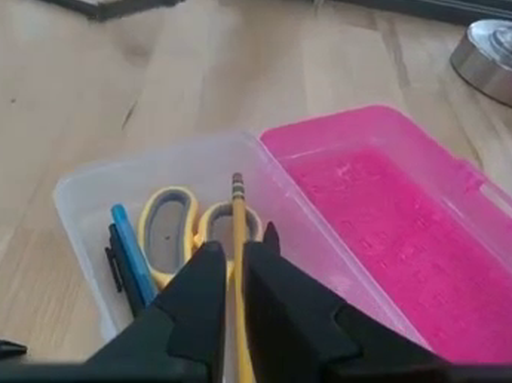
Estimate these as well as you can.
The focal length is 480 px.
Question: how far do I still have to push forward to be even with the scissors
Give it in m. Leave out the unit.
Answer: 0.172

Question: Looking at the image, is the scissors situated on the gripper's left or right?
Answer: left

